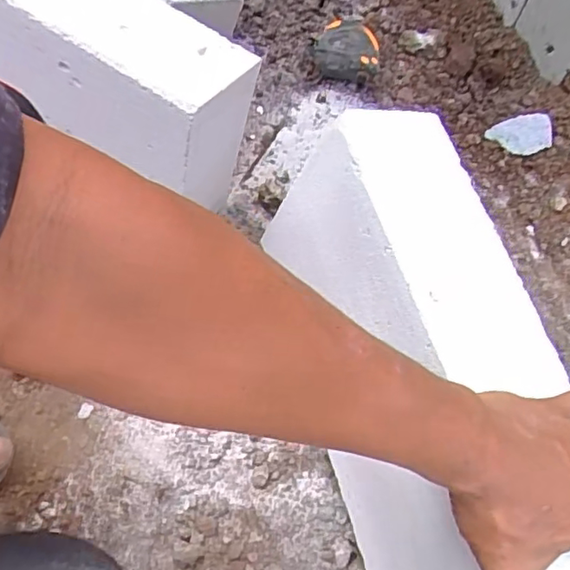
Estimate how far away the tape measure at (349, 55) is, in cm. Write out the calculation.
Edge pixels: (310, 50), (379, 50)
Actual size ~ 8.6 cm
Size in the image = 379 - 310 = 69 px
Focal length ~ 590 px
Distance = focal length * actual size / size in the image = 590 * 8.6 / 69 = 73.5 cm
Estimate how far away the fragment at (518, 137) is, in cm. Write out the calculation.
Edge pixels: (485, 139), (549, 117)
Actual size ~ 8.1 cm
Size in the image = sqrt((549 - 485)**2 + (139 - 117)**2) = 68 px
Distance = focal length * actual size / size in the image = 590 * 8.1 / 68 = 70.3 cm
